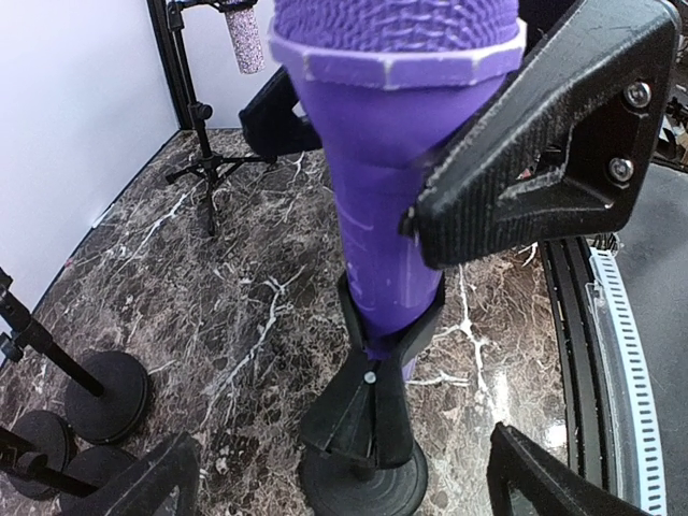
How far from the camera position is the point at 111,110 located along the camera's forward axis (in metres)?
0.565

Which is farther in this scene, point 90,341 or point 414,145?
point 90,341

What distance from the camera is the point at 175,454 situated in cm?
8.0

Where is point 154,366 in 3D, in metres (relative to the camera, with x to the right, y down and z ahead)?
(-0.203, 0.120, 0.369)

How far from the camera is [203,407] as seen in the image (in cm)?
33.7

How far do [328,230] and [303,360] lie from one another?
195 millimetres

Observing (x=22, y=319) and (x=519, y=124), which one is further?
(x=22, y=319)

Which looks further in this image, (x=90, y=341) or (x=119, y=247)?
(x=119, y=247)

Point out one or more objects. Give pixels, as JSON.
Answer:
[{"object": "purple microphone", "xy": [391, 247]}]

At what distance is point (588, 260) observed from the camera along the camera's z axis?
436 mm

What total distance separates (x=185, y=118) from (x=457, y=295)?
73.2 cm

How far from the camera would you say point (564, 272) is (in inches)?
16.72

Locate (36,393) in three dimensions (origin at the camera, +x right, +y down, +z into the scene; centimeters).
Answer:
(-37.7, 17.0, 33.7)

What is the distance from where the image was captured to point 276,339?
0.391 metres

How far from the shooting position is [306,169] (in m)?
0.605

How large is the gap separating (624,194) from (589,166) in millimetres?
13

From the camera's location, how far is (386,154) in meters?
0.067

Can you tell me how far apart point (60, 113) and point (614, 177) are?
67.5 centimetres
